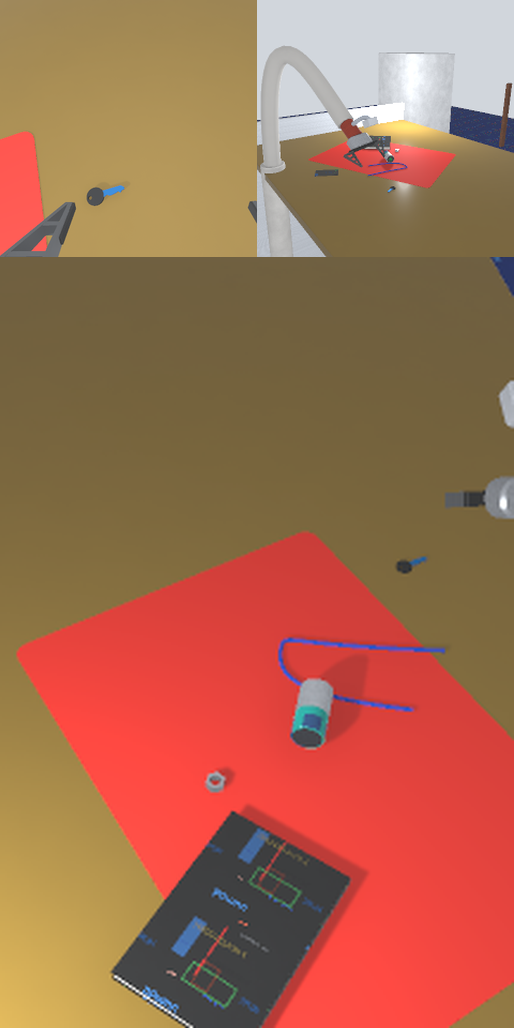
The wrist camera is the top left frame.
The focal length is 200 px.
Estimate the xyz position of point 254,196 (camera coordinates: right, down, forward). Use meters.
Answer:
(0.127, 0.068, 0.195)

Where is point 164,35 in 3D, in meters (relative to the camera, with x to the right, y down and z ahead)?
(0.055, -0.140, 0.304)

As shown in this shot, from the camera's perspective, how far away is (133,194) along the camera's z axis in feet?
0.706

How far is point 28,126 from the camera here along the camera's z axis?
27.2cm

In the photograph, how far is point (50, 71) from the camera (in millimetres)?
307

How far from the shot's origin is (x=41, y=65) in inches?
12.38

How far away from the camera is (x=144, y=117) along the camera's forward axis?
9.89 inches

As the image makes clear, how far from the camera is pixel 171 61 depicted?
28.2cm

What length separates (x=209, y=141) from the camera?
0.739ft

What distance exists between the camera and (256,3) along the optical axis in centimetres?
30.5

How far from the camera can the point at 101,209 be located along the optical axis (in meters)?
0.214

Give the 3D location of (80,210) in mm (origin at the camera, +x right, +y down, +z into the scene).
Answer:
(-49, 85, 218)
